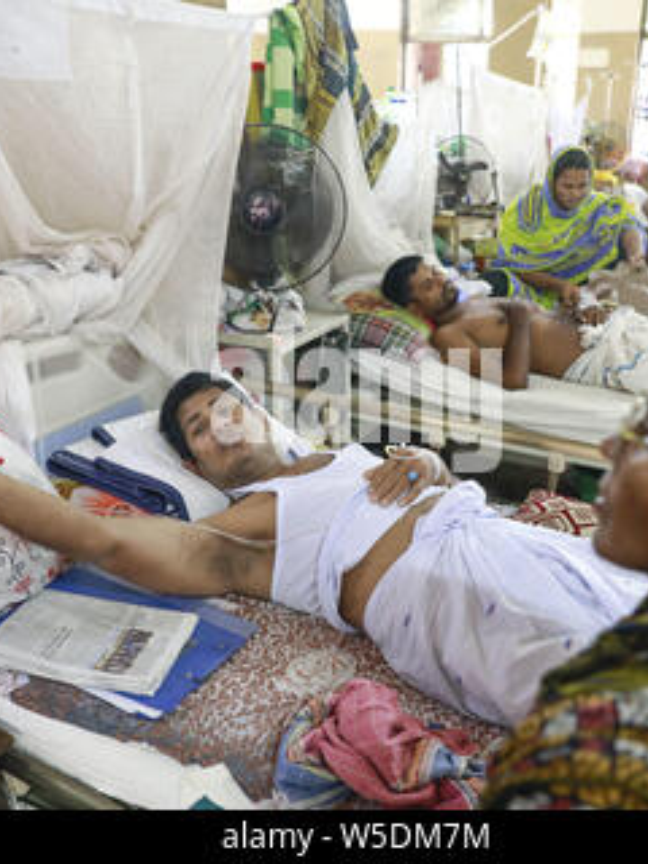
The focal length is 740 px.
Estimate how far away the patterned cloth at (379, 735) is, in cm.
129.2
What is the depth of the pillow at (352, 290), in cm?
373.6
